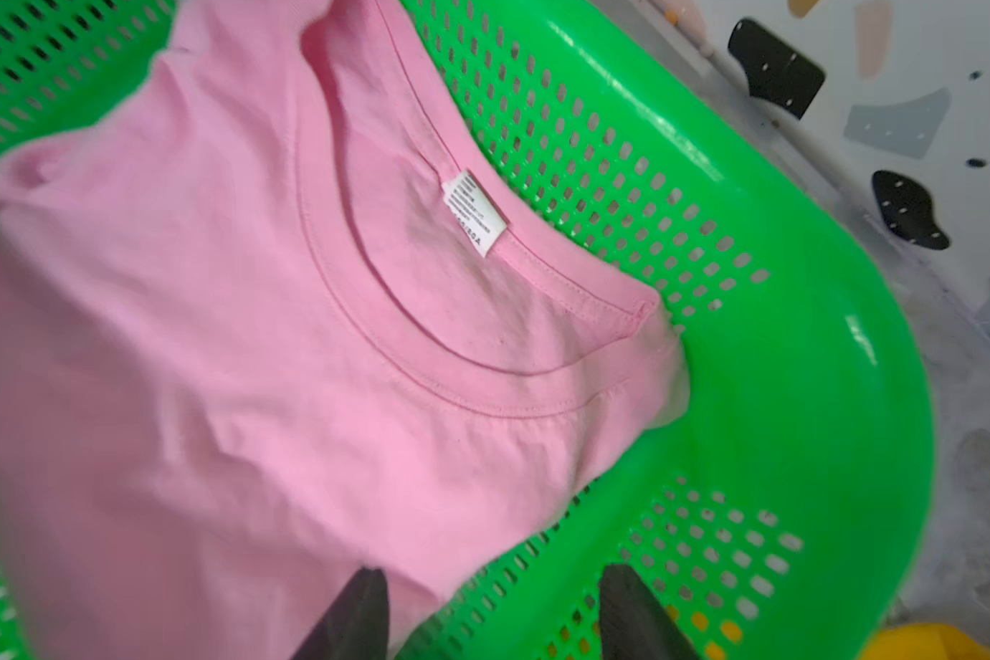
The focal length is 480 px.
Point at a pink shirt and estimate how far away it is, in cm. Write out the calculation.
Location: (236, 385)
Edges: (41, 140), (445, 601)
Size in pixels = √((445 - 41)² + (601 - 140)²) = 613 px
Physical size ≈ 25.2 cm
Depth = focal length · physical size / size in pixels = 480 · 25.2 / 613 = 19.7 cm
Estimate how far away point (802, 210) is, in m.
0.143
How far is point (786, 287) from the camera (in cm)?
15.1
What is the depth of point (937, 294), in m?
0.255
